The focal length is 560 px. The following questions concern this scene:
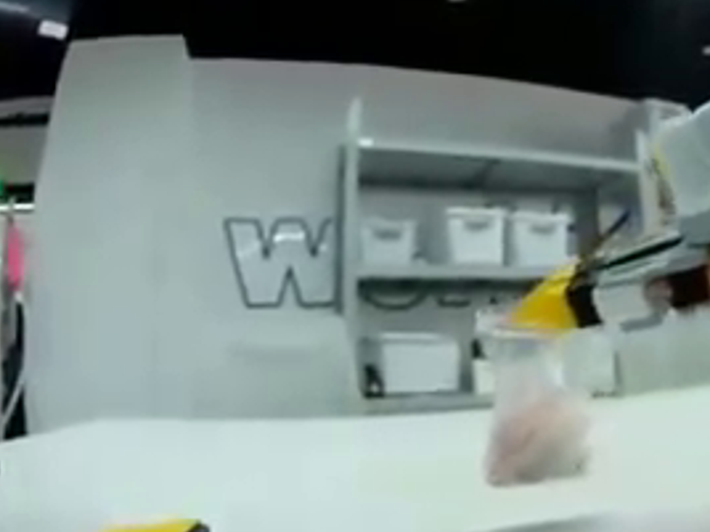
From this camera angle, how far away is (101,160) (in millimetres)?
2750

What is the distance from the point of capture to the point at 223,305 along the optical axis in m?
2.80

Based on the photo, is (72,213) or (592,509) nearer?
(592,509)

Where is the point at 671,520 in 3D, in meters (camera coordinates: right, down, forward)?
(0.196, 0.169, 0.297)

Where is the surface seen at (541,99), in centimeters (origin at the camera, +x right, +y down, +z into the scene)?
(112.0, -105.7, 328.0)

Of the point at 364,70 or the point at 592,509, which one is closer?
the point at 592,509

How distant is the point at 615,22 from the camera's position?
2.62m

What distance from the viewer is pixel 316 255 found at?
293.6 cm

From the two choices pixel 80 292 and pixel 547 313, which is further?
pixel 80 292

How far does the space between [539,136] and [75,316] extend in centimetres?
279.4

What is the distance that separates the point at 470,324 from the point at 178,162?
178.2cm

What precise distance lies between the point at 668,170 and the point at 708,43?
3.27m

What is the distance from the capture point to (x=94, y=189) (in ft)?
8.90

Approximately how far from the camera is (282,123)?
3.04 m

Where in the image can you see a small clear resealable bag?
(533, 419)

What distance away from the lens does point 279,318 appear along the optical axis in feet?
9.33

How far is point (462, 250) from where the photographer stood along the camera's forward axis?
7.816 feet

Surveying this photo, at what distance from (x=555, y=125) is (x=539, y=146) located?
0.653 ft
